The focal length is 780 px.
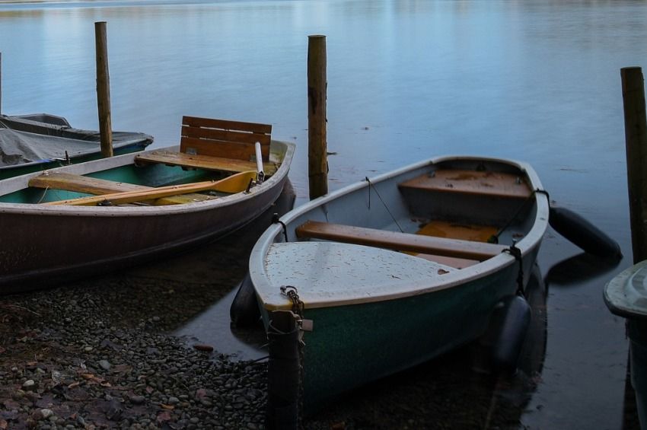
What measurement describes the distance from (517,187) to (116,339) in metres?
4.98

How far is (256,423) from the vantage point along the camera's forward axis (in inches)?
214

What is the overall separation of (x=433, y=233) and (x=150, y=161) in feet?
13.6

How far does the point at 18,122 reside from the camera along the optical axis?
1385cm

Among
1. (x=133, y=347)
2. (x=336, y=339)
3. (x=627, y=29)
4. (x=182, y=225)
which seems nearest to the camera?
(x=336, y=339)

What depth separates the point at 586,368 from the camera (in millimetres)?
7000

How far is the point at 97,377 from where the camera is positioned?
5832 mm

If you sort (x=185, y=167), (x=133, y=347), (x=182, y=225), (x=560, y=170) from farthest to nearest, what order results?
1. (x=560, y=170)
2. (x=185, y=167)
3. (x=182, y=225)
4. (x=133, y=347)

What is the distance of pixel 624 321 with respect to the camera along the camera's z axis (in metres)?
7.84

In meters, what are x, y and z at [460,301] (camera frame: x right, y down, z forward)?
(1.08, 0.68, 6.15)

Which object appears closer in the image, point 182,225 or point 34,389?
point 34,389

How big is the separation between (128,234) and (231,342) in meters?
1.79

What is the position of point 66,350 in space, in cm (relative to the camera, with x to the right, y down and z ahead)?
(-208, 110, 632)

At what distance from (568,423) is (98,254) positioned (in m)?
4.69

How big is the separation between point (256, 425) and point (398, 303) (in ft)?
4.30

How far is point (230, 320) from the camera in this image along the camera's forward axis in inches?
298

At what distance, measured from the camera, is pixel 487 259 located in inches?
258

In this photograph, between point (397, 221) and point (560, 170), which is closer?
point (397, 221)

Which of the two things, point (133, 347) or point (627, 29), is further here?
point (627, 29)

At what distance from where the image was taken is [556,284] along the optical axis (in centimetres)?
901

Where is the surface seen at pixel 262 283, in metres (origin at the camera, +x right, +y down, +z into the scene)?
(-0.43, 0.48, 5.43)

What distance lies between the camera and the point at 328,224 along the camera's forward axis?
7477 millimetres

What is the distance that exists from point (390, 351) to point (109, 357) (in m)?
2.25
